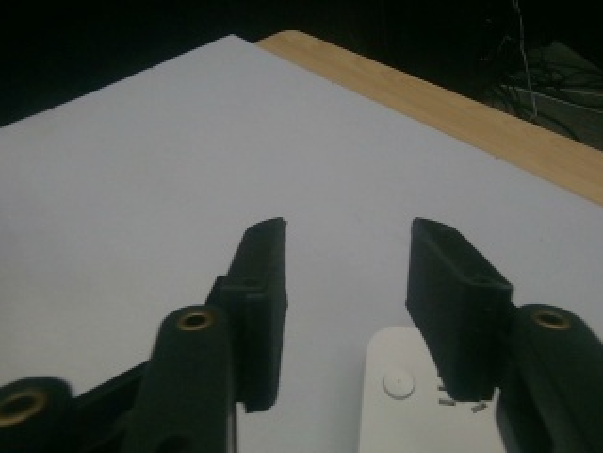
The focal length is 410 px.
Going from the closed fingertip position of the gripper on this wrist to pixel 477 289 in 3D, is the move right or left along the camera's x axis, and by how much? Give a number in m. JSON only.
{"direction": "right", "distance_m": 0.021}

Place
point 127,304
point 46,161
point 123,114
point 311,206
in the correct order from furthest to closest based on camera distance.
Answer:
point 123,114 > point 46,161 > point 311,206 > point 127,304

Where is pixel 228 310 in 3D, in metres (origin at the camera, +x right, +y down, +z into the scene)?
(-0.013, 0.015, 0.072)

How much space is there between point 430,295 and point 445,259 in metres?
0.010

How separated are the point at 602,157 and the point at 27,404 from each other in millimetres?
443

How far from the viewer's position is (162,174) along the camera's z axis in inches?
14.42

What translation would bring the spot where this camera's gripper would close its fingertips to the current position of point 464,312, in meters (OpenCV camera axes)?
(0.019, 0.009, -0.040)

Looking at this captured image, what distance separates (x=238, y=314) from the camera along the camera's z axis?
72 mm

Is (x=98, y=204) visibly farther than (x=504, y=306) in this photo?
Yes

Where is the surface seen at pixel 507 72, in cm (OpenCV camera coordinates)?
(90.1, -67.1, 177.1)

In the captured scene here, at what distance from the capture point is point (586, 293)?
0.844 feet

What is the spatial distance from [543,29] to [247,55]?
1.773m

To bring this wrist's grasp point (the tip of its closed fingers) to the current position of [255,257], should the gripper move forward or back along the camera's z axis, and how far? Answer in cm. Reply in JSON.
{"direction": "back", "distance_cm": 2.7}

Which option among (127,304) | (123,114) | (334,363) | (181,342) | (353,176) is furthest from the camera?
(123,114)

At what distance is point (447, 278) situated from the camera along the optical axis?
0.257 ft

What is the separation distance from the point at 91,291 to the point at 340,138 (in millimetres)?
245

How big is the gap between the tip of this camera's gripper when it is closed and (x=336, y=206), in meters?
0.215

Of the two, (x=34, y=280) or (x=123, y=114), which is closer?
(x=34, y=280)

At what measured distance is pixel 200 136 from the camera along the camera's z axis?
0.405m

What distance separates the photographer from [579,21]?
1593mm

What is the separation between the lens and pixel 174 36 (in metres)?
0.580

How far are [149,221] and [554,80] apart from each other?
199.5 centimetres

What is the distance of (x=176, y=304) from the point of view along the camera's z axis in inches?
10.68

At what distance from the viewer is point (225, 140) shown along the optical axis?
0.397m

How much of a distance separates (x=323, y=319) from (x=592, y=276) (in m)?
0.180

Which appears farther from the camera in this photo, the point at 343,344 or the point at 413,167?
the point at 413,167

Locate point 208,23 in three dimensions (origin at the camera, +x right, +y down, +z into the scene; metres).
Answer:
(-0.140, -0.304, 0.614)
